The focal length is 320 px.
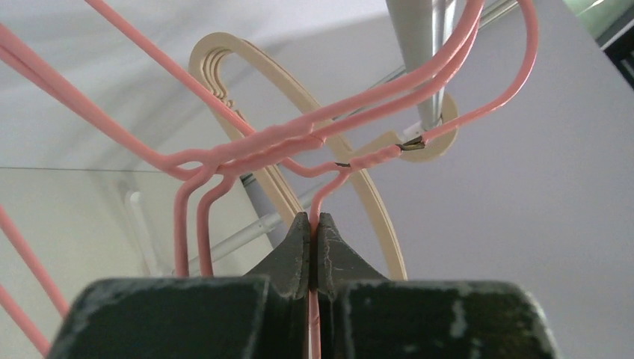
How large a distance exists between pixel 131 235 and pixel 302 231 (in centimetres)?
58.4

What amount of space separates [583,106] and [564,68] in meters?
0.098

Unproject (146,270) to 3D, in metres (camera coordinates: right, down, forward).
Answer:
(-0.309, 0.162, 0.575)

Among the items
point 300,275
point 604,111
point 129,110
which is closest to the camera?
point 300,275

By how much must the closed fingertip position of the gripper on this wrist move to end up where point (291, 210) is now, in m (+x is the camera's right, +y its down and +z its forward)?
(-0.032, 0.019, 0.246)

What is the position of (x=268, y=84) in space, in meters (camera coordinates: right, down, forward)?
(-0.097, -0.186, 0.622)

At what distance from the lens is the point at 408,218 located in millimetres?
857

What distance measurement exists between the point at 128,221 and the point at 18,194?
16.3 centimetres

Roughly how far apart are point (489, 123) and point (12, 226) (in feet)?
3.050

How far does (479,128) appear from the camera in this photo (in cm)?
79.6

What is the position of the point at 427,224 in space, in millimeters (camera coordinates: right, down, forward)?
(284, 115, 839)

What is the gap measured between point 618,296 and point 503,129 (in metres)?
0.436

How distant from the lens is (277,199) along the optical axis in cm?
39.2

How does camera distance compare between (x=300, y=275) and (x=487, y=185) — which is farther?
(x=487, y=185)

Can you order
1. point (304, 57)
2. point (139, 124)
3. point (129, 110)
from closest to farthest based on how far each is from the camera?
point (129, 110)
point (139, 124)
point (304, 57)

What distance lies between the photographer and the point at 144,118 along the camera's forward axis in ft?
1.732

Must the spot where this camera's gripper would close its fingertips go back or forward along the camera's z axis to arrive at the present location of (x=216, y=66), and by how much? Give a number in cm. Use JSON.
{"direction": "forward", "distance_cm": 24.2}

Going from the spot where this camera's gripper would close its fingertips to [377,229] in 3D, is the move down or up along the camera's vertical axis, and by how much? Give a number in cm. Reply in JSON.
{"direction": "down", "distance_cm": 3.7}

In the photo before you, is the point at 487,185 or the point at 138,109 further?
the point at 487,185

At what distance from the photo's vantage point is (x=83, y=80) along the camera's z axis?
39.7cm

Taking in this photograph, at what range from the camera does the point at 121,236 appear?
56.6cm

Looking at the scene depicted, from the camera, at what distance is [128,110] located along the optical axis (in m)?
0.490

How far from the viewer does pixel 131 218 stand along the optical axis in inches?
23.64

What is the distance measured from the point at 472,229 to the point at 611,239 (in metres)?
0.277

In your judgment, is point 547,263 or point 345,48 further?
point 547,263

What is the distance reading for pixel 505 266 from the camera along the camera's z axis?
772 mm

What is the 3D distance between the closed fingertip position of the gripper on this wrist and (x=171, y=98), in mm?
458
